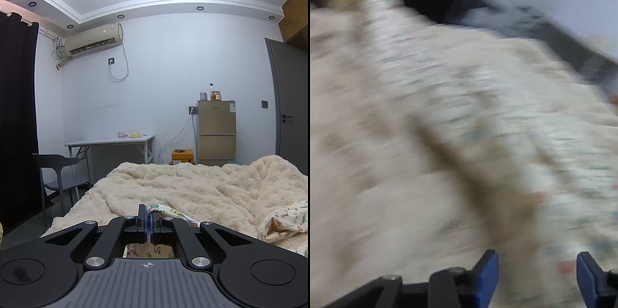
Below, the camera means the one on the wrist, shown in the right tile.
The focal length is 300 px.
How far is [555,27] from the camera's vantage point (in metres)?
2.080

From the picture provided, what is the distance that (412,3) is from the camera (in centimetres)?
201.6

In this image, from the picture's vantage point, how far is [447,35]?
114.8 centimetres

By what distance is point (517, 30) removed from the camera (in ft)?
7.923

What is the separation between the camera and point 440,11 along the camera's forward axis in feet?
7.194

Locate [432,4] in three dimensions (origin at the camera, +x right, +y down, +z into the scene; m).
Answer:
(-0.298, -1.151, 2.112)

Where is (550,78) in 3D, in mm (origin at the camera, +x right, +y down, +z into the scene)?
(375, -344, 1275)

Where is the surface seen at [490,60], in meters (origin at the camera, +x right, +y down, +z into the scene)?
(0.089, -0.358, 1.113)

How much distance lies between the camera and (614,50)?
1.986m

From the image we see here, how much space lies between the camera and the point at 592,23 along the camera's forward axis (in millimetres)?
2128

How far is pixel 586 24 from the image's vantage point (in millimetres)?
2173

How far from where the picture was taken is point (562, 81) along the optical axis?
51.76 inches
